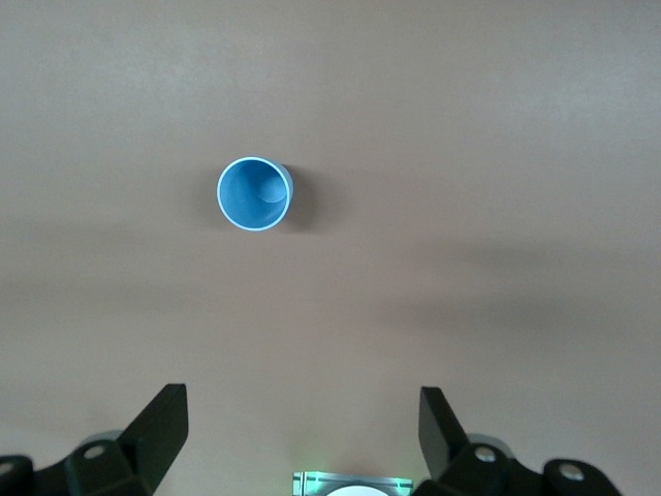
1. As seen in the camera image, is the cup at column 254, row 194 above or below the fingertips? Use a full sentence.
In the camera image, the cup at column 254, row 194 is above the fingertips.
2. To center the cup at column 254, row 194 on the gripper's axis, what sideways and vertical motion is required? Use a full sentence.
In the gripper frame, pointing the fingers straight at the cup at column 254, row 194 calls for a shift of 88 mm left and 89 mm up.
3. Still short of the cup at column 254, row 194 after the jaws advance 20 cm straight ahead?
yes
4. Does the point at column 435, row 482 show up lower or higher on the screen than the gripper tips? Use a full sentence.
In the 2D image, the point at column 435, row 482 appears lower than the gripper tips.
